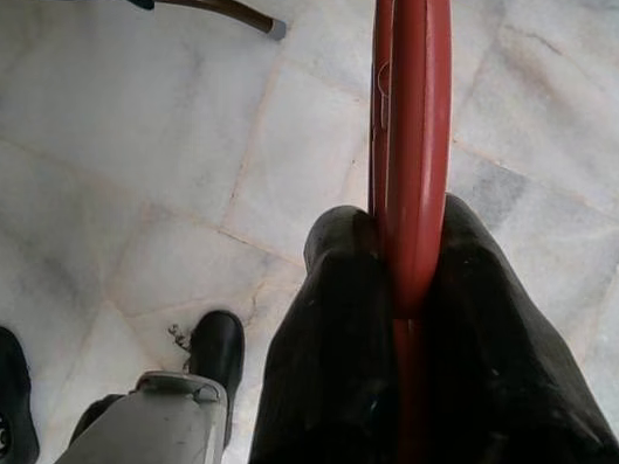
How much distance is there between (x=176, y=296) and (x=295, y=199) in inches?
8.21

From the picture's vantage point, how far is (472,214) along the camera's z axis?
3.38 inches

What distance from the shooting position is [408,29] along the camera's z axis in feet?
0.210

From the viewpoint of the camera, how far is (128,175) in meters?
0.653

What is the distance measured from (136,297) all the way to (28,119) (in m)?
0.281

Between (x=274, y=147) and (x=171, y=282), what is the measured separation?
0.232 meters

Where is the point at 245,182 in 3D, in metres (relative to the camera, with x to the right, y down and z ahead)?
(-0.088, -0.067, 0.661)

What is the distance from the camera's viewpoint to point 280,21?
674 mm

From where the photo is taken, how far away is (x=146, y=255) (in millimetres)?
645

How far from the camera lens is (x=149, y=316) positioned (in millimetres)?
639

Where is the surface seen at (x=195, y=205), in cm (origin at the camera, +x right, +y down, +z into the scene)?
(-15.4, -3.6, 65.5)

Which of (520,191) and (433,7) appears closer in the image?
(433,7)

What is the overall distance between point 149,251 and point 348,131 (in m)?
0.321

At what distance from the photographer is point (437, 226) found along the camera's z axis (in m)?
0.066

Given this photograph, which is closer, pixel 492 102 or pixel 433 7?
pixel 433 7

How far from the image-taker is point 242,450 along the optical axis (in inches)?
24.96

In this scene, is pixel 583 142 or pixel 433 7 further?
pixel 583 142
